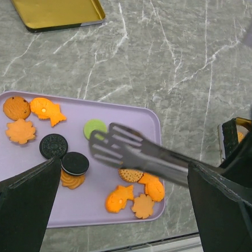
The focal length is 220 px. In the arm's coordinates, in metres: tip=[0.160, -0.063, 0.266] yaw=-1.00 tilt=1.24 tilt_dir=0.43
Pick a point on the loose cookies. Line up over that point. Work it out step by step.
Loose cookies: at (120, 199)
Where the gripper would land: (68, 193)
Error right in the image ≈ 0.087 m
Error up in the image ≈ -0.006 m
Image right, in the arm's axes = (cos(yaw), sin(yaw)) = (cos(-1.00), sin(-1.00)) = (0.540, -0.841)
Image up, in the arm's axes = (-sin(yaw), cos(yaw)) = (0.841, 0.540)
Move = error right · image right + error up · image up = 0.087 · (0.540, -0.841) + (-0.006) · (0.841, 0.540) = (0.042, -0.076) m
New position = tip + move = (0.160, -0.063) + (0.042, -0.076) = (0.202, -0.139) m
Distance to move = √(0.042² + (-0.076)²) = 0.087 m
Lined up before the move (within 0.02 m)? 0.087 ≥ 0.02, so no
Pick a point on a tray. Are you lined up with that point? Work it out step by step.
Tray: at (117, 114)
Where the gripper would land: (68, 193)
Error right in the image ≈ 0.077 m
Error up in the image ≈ 0.159 m
Image right, in the arm's axes = (cos(yaw), sin(yaw)) = (cos(-1.00), sin(-1.00)) = (0.540, -0.841)
Image up, in the arm's axes = (-sin(yaw), cos(yaw)) = (0.841, 0.540)
Move = error right · image right + error up · image up = 0.077 · (0.540, -0.841) + 0.159 · (0.841, 0.540) = (0.175, 0.021) m
New position = tip + move = (0.160, -0.063) + (0.175, 0.021) = (0.335, -0.042) m
Distance to move = √(0.175² + 0.021²) = 0.176 m
Lined up (within 0.02 m)? 0.176 ≥ 0.02, so no
